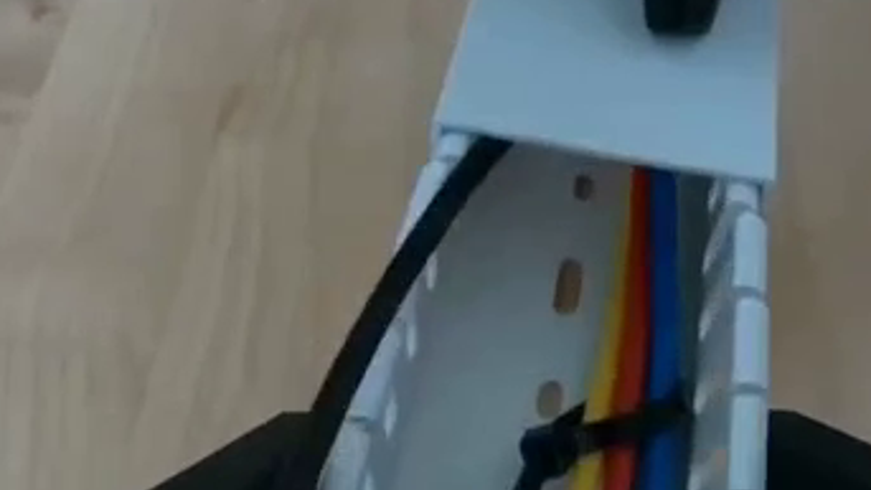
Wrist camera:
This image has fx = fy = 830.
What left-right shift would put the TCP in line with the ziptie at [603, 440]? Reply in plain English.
1.1 cm to the right, approximately.
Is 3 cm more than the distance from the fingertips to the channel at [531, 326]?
no
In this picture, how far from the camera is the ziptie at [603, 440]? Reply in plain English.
13.3 cm, roughly.
